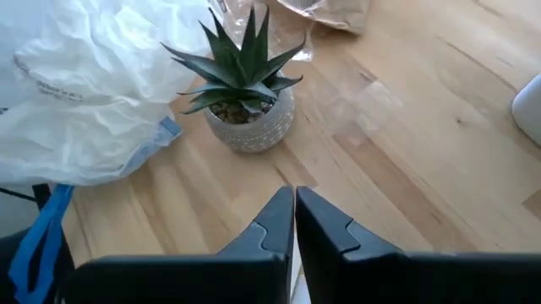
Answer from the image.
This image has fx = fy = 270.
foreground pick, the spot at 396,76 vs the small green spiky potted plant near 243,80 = The small green spiky potted plant near 243,80
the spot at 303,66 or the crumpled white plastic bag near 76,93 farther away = The spot at 303,66
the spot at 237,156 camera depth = 31.4cm
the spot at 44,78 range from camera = 26.5cm
